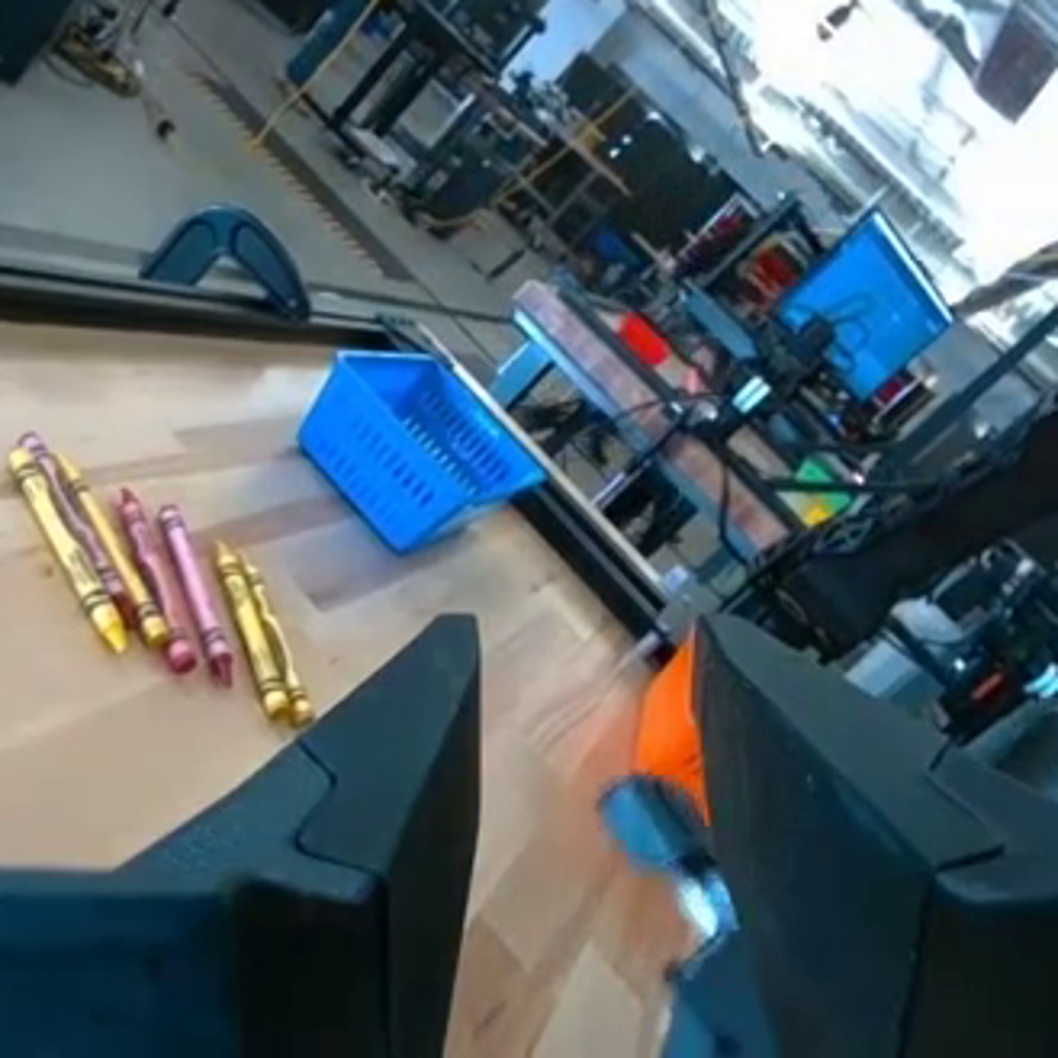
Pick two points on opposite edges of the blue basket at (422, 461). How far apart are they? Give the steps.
True span ≈ 10.9 cm
Opposite edges: (335, 363), (473, 515)
Span in the image = sqrt((473 - 335)^2 + (515 - 363)^2) = 205 px
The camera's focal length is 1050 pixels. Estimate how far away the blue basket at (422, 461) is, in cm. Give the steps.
Depth = focal length * true span / span in the image = 1050 * 10.9 / 205 = 55.8 cm
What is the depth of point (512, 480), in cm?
66.9
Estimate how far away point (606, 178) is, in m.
4.462
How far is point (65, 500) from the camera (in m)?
0.379
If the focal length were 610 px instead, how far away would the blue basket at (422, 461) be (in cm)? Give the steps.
Depth = focal length * true span / span in the image = 610 * 10.9 / 205 = 32.4 cm
